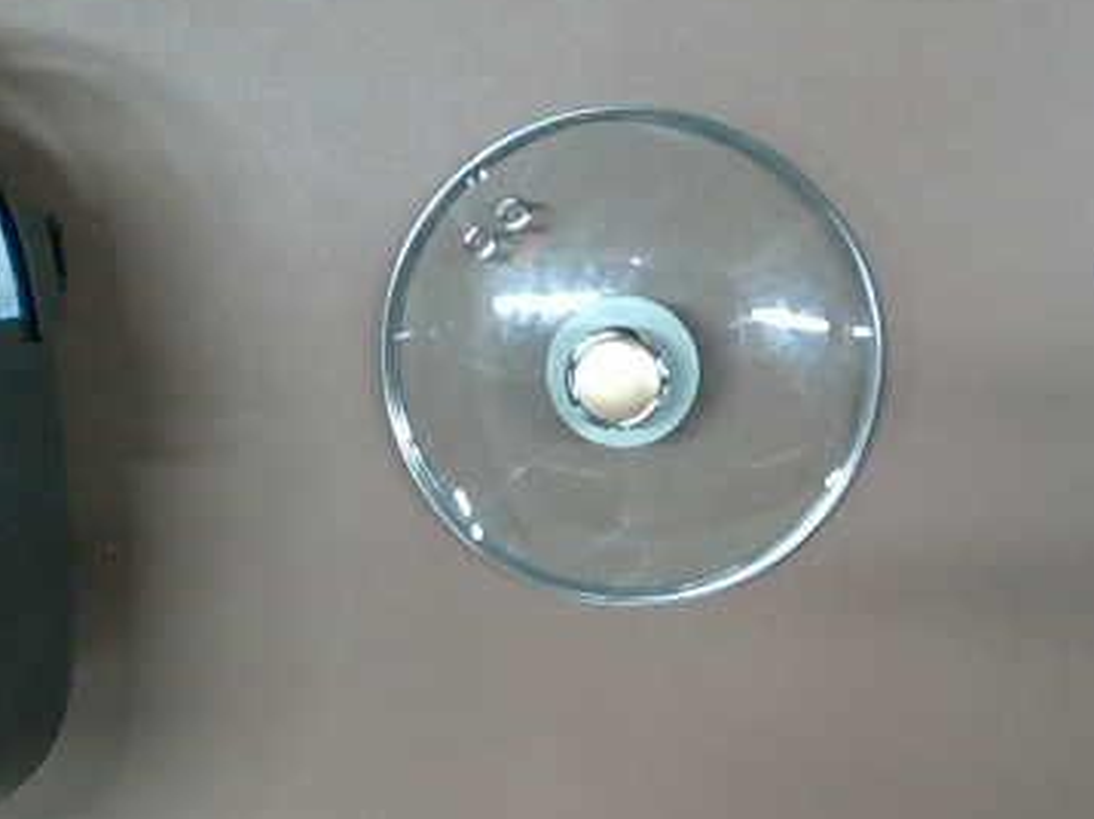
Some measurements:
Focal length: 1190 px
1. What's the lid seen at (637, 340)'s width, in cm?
24
